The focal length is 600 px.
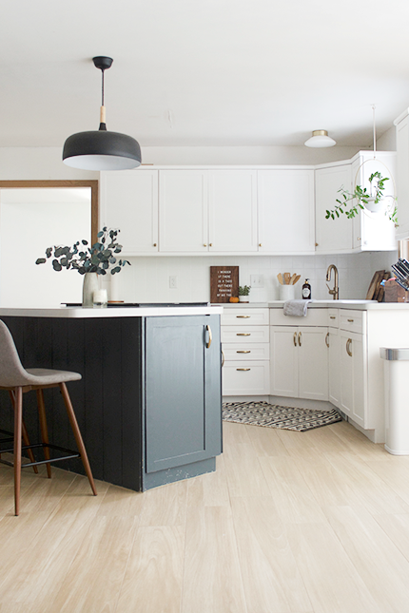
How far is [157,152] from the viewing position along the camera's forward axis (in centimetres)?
637

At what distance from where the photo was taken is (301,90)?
468 centimetres

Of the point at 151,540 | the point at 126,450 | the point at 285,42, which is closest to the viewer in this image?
the point at 151,540

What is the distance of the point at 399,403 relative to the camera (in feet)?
12.7

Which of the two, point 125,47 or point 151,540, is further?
point 125,47

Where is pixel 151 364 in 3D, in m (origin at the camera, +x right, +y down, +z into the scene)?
(-0.27, 0.30, 3.16)

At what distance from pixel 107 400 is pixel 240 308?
2594 millimetres

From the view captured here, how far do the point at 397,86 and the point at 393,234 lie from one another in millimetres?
1341

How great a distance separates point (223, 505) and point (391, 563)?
928 millimetres

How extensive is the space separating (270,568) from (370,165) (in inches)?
159

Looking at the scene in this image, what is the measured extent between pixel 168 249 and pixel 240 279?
86 cm

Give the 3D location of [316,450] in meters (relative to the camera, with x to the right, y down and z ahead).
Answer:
(0.75, 0.96, 4.04)

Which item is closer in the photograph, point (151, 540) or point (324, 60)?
point (151, 540)

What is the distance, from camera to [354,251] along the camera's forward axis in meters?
5.52

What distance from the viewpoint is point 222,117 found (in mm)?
5351

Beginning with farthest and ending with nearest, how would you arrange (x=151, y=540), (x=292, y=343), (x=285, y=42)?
1. (x=292, y=343)
2. (x=285, y=42)
3. (x=151, y=540)

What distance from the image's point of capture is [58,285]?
9.81m

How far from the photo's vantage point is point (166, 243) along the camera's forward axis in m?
6.01

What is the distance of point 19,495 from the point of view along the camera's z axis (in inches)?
117

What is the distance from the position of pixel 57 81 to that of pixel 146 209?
1.75 metres

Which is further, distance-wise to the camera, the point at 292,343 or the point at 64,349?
the point at 292,343

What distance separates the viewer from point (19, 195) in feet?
27.9

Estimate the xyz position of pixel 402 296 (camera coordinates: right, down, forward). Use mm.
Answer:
(1460, -78, 4365)
